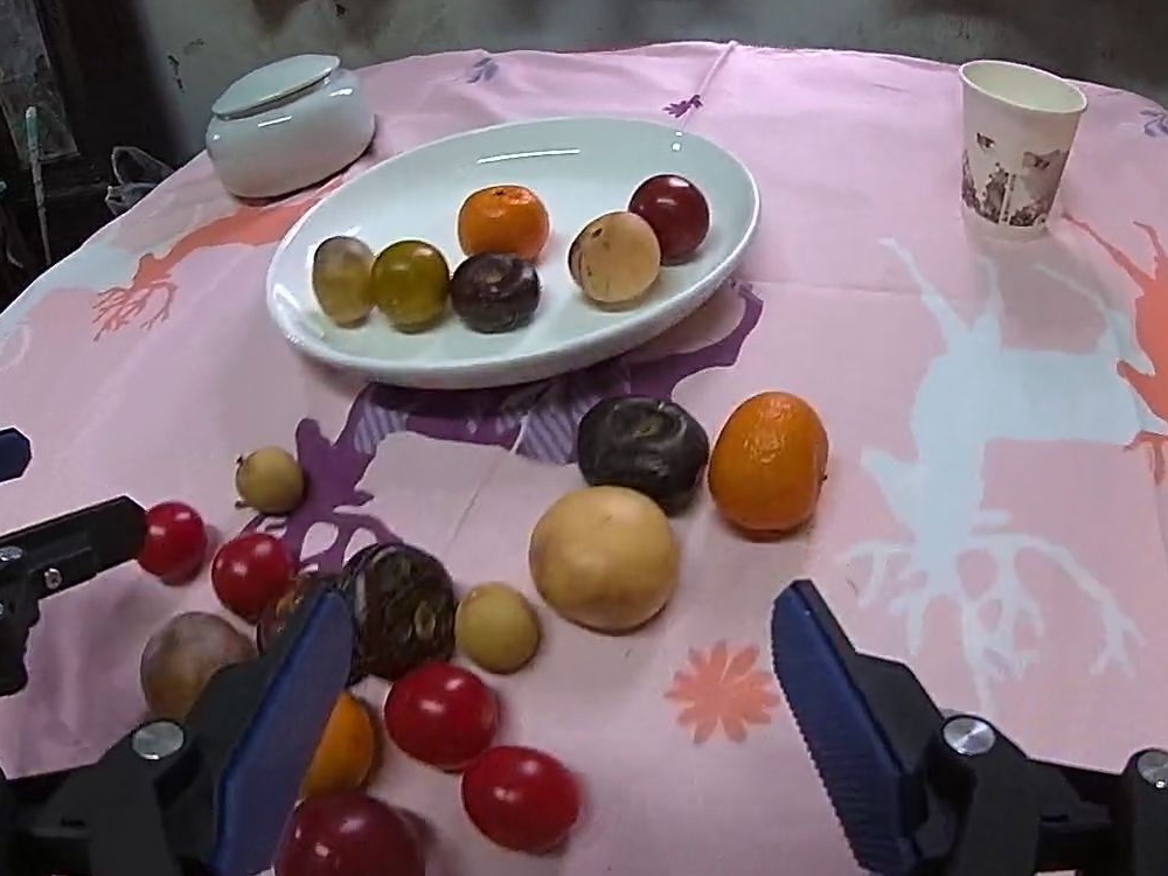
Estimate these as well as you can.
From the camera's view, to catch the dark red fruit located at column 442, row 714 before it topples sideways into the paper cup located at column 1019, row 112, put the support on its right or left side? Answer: right
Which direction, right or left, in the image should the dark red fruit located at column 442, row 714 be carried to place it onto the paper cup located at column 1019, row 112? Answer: right
